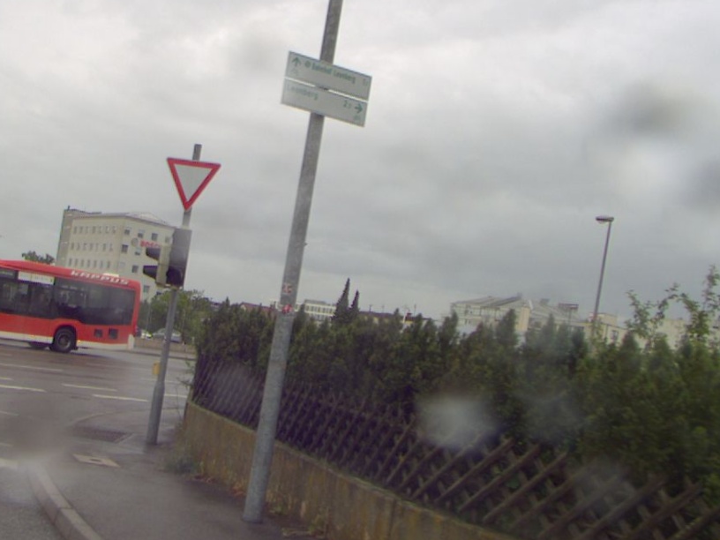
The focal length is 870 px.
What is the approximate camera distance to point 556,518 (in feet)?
17.9

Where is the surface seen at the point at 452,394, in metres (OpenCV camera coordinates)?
(0.62, 0.85, 6.34)

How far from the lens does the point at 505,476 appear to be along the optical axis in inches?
224

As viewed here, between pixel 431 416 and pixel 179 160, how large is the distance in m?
7.38

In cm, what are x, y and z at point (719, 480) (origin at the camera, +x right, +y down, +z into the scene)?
(184, 107, 493)

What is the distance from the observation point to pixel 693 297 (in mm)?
11230

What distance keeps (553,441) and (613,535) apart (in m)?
0.72

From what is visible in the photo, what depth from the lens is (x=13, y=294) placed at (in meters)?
32.2

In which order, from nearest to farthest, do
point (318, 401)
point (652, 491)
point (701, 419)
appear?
1. point (652, 491)
2. point (701, 419)
3. point (318, 401)

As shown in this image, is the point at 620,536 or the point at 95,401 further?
the point at 95,401

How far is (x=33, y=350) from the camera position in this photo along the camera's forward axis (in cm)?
3124

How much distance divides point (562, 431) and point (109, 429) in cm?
951

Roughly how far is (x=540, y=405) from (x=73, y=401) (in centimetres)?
1386

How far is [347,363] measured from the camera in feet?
26.3

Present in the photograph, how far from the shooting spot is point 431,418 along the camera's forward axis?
635 centimetres

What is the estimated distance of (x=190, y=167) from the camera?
41.2ft

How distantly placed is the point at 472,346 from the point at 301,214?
1.70 metres

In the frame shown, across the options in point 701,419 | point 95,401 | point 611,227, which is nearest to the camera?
point 701,419

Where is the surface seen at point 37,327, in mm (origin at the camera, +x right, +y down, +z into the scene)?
(-12126, 2060, 31310)

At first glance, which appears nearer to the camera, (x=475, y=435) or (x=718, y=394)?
(x=718, y=394)

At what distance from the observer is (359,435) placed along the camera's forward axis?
7.63m

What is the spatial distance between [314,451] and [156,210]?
216 inches
